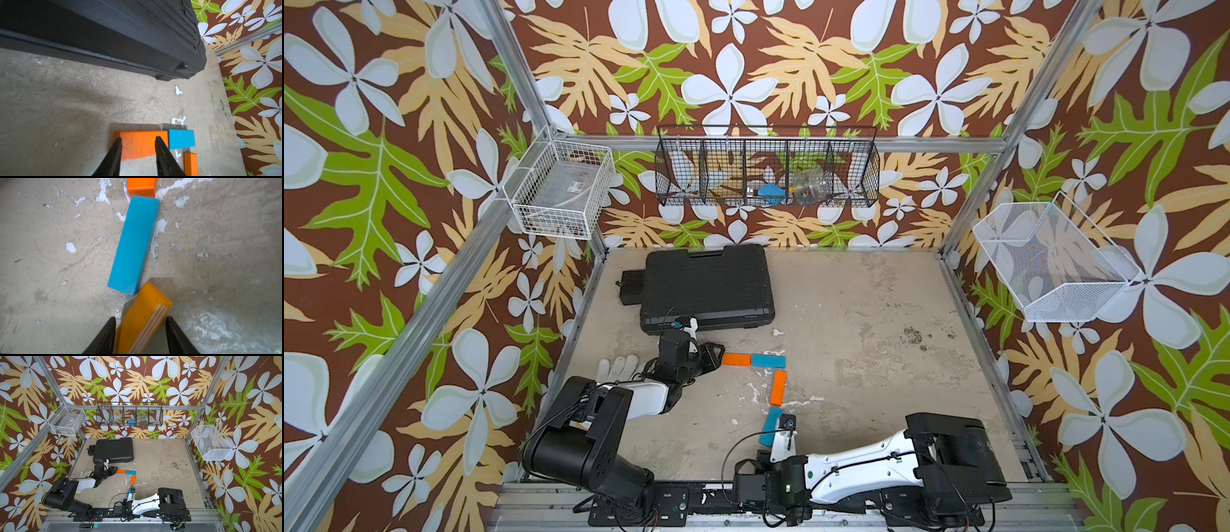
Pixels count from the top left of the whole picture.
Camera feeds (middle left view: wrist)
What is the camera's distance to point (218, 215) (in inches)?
3.81

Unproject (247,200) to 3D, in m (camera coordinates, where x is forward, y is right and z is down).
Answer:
(0.093, 0.101, -0.058)

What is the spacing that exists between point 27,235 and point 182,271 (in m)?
0.220

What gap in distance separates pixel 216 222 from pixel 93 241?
135 millimetres

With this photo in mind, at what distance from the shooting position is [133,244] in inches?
3.79

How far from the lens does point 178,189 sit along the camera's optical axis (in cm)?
10.7

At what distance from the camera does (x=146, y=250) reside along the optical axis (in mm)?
96

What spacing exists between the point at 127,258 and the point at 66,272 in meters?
0.090

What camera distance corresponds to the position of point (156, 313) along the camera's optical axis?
0.261 feet

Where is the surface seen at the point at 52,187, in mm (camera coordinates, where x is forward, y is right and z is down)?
(144, -128, -106)

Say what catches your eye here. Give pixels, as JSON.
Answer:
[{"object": "yellow-orange bar", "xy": [146, 304]}]

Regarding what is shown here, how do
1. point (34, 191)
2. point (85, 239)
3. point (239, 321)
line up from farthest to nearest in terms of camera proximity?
point (34, 191)
point (85, 239)
point (239, 321)

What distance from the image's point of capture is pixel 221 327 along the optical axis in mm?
89

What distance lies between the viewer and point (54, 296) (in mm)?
129

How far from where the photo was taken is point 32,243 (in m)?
0.143

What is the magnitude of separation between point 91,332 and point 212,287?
0.450 feet

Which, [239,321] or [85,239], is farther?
[85,239]

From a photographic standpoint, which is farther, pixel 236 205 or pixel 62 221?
pixel 62 221
